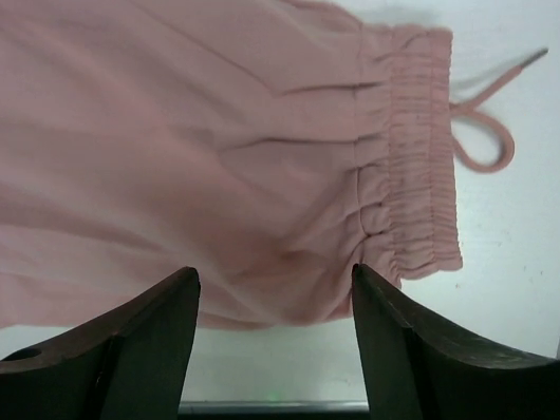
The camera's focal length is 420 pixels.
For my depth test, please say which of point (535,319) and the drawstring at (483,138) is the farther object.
point (535,319)

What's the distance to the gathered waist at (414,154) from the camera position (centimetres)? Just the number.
19.3

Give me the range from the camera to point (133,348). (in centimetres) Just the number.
8.8

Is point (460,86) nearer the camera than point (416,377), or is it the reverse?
point (416,377)

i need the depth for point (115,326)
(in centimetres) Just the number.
9.1

